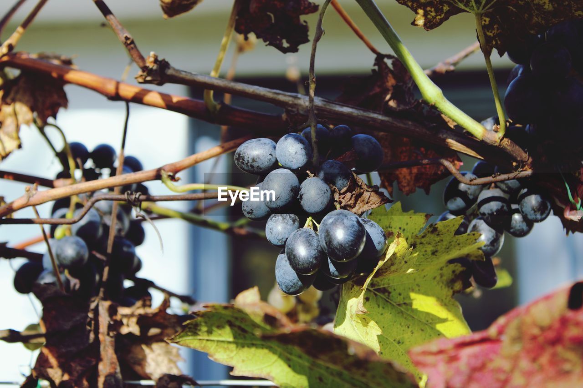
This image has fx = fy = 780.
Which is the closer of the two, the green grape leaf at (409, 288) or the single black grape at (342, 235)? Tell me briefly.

The single black grape is closer to the camera.

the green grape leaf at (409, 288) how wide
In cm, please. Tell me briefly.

Probably around 5.9 cm.

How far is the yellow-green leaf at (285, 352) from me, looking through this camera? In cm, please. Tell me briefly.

23.8 cm, roughly.

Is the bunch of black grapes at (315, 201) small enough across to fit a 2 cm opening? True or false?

False.

